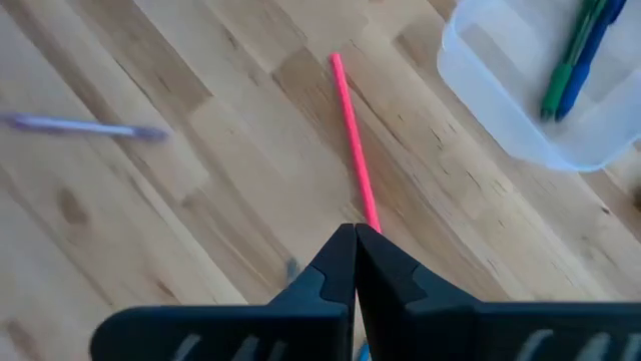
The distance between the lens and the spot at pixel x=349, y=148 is 257 millimetres.
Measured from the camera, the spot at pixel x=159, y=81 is 265 millimetres away.
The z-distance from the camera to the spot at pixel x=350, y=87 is 257 millimetres.
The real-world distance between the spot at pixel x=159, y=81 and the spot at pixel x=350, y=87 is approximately 156 millimetres.
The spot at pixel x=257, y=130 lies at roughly 261 millimetres from the camera.
